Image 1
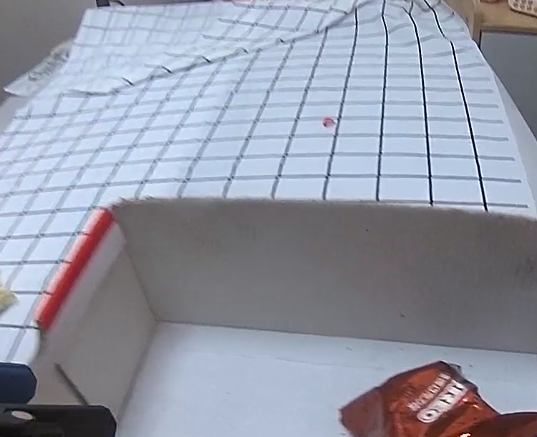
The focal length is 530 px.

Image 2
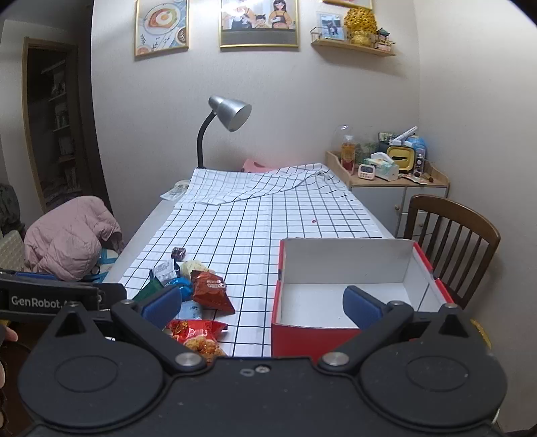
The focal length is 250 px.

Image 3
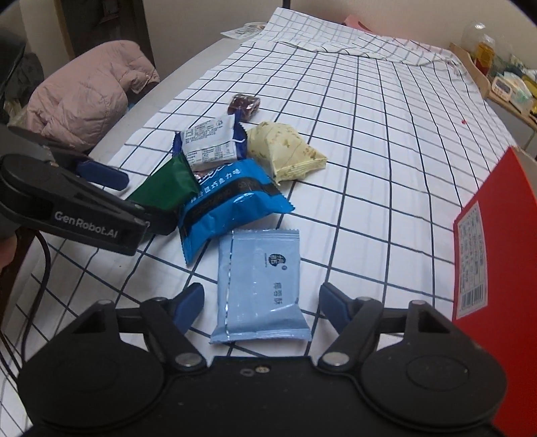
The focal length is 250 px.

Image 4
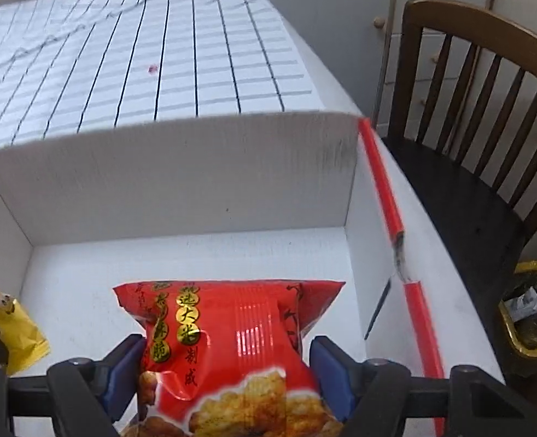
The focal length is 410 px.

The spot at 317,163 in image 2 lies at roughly 112.8 centimeters from the camera.
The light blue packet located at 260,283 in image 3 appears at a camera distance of 15.9 centimeters.
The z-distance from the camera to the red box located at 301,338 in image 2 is 31.1 centimeters.
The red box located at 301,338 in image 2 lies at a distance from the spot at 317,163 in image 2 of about 95.5 centimeters.
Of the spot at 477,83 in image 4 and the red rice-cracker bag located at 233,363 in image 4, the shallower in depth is the red rice-cracker bag located at 233,363 in image 4.
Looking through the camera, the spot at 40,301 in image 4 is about 28.9 centimeters away.
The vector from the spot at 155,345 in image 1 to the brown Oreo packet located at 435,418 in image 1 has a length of 21.6 centimeters.
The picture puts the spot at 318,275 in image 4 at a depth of 30.5 centimeters.
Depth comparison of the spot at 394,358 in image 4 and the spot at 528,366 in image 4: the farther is the spot at 528,366 in image 4.
